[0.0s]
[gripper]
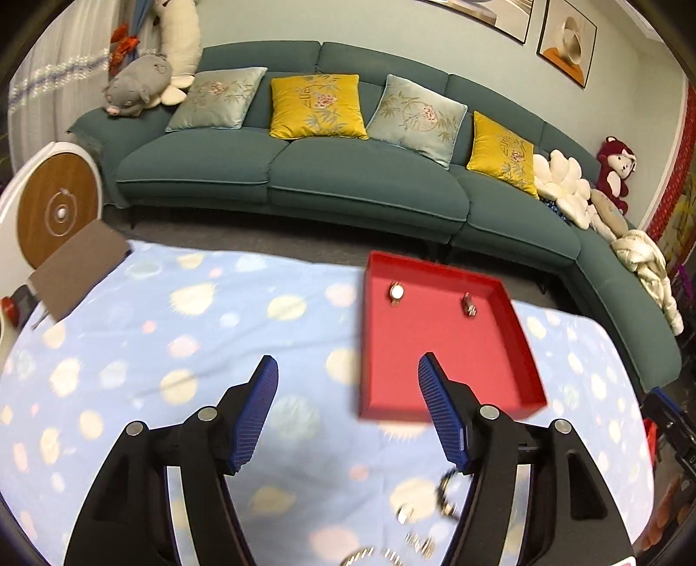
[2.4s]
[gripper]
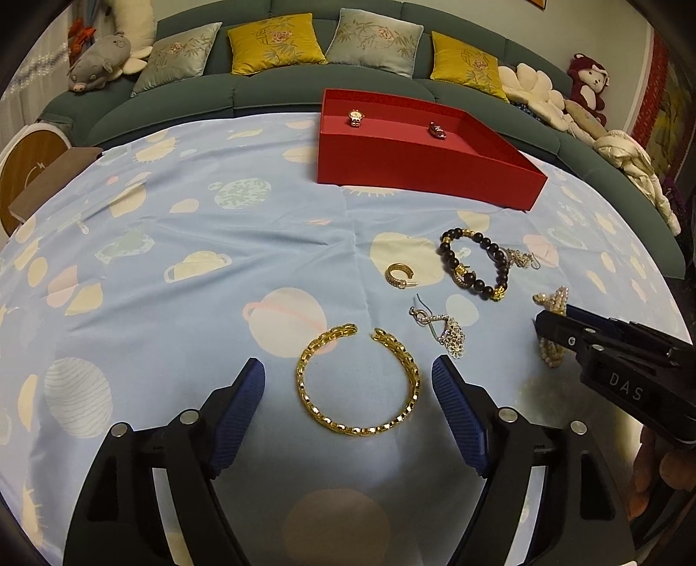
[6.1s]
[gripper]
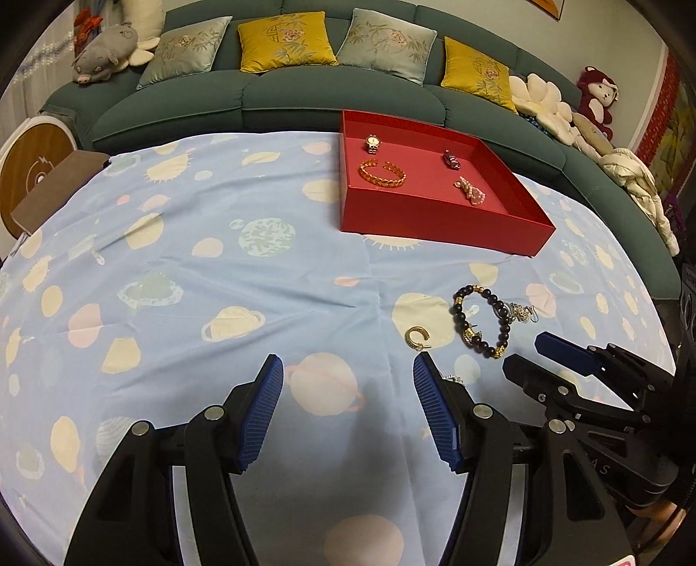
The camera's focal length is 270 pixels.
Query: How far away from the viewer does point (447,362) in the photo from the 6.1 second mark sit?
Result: 18.1 cm
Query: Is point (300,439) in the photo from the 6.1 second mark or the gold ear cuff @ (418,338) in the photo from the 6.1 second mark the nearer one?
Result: point (300,439) in the photo from the 6.1 second mark
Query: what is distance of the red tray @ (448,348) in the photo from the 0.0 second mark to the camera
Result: 35.5 cm
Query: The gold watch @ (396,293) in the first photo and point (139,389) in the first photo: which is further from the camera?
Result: the gold watch @ (396,293) in the first photo
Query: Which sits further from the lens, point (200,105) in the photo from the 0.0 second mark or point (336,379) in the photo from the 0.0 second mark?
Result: point (200,105) in the photo from the 0.0 second mark
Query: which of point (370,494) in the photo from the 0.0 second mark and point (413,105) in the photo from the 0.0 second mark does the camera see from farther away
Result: point (413,105) in the photo from the 0.0 second mark
